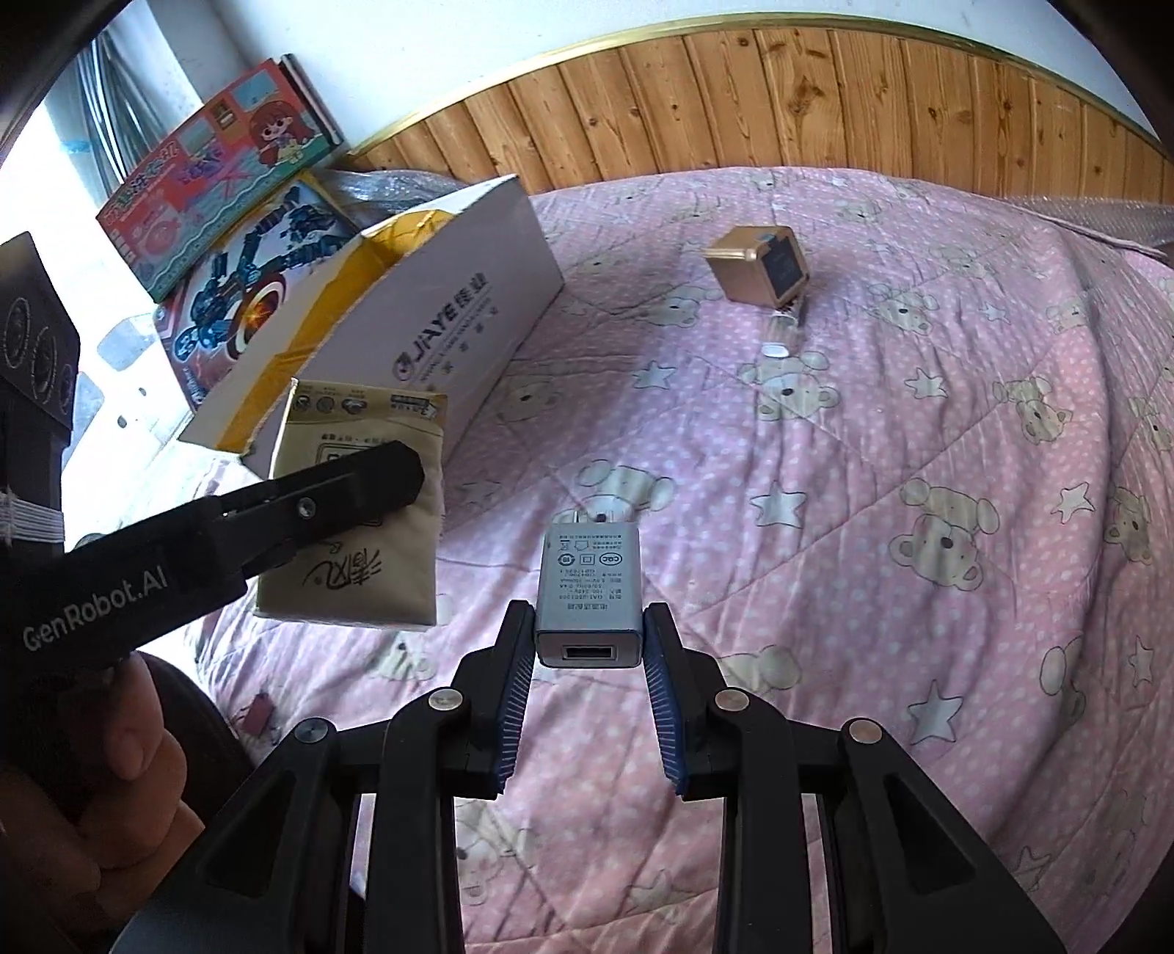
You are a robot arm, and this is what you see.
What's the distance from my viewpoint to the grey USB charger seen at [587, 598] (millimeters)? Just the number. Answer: 119
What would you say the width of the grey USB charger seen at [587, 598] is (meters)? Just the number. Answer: 0.028
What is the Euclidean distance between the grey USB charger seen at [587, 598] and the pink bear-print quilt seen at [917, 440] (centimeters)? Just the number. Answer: 20.0
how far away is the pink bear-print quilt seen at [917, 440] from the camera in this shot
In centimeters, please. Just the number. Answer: 19.3
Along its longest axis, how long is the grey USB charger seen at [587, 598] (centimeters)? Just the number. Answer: 4.3
